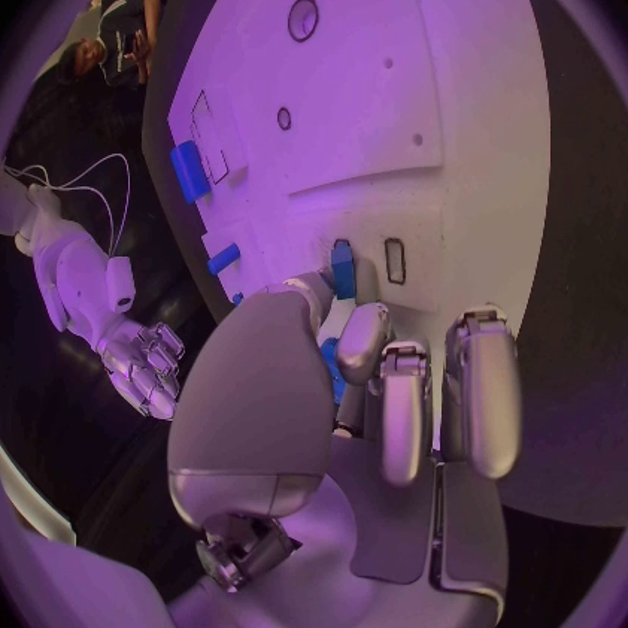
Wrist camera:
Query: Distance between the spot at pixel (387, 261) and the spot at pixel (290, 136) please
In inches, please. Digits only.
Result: 3.6
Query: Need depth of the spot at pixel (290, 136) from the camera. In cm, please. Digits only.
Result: 11.3
